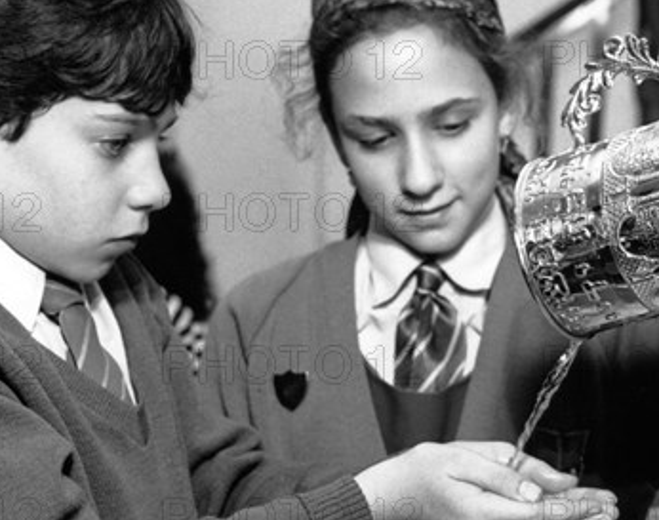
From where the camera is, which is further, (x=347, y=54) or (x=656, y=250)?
(x=347, y=54)

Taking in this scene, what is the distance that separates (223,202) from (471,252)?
2189 mm

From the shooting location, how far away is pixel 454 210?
126 centimetres

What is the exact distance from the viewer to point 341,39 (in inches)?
51.9

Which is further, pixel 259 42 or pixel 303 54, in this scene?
pixel 259 42

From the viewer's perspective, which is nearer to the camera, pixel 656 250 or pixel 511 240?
pixel 656 250

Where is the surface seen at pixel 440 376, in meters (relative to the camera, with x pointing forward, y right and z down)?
(1.28, 0.10, 0.11)

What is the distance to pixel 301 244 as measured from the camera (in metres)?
4.06

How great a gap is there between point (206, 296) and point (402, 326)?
100cm

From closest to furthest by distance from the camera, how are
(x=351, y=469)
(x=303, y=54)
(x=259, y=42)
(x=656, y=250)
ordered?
(x=656, y=250), (x=351, y=469), (x=303, y=54), (x=259, y=42)

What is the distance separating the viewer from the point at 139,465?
1074 millimetres

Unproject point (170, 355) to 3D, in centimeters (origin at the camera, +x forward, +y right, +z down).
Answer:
(123, -14, 8)

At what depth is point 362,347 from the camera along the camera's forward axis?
131 cm

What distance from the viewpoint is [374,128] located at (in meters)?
1.26

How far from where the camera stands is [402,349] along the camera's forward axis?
1.30 metres

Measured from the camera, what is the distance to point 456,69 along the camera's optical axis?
50.2 inches

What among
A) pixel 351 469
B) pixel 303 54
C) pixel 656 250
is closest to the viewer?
pixel 656 250

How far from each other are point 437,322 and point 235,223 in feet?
8.06

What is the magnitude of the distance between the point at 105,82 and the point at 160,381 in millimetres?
262

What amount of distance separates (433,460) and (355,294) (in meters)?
0.39

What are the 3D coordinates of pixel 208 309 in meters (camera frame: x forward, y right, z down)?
(2.29, -0.20, 0.08)

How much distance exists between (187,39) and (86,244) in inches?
7.5

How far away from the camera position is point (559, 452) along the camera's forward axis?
125 centimetres
